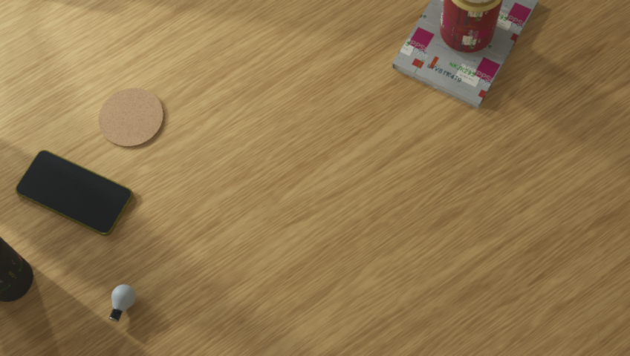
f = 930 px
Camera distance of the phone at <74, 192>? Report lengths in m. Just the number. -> 1.21
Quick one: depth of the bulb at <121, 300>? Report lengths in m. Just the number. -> 1.13
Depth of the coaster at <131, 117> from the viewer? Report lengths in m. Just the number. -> 1.25
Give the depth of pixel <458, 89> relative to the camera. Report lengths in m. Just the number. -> 1.24
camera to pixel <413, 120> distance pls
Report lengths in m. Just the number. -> 1.24
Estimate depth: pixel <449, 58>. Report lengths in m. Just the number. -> 1.26
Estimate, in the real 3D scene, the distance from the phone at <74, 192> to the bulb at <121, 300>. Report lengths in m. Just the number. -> 0.17
